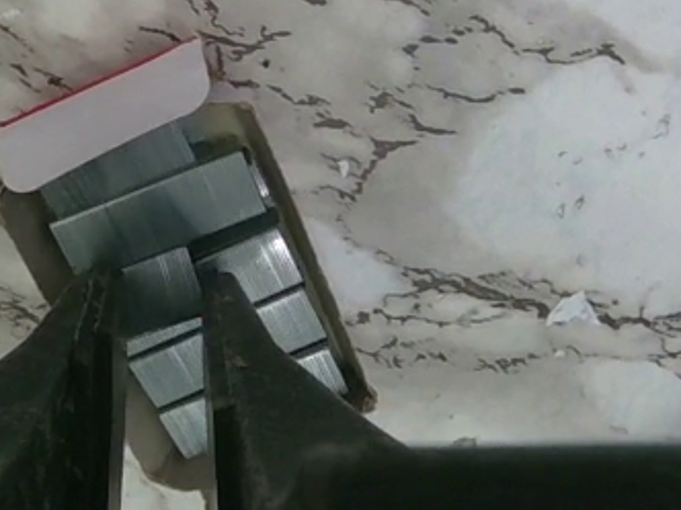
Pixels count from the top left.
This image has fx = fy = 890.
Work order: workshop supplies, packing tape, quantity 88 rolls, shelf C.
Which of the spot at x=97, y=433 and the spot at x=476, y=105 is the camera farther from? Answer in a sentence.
I think the spot at x=476, y=105.

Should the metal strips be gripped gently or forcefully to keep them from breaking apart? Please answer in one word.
Gently

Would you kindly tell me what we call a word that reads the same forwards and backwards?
A palindrome

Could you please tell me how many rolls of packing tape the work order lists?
The work order lists 88 rolls of packing tape.

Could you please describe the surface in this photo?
It is a pale, marble-patterned surface with dark brown veins.

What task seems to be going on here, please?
A gripper seems to be reaching in to pick up a strip of metal staples from an open box.

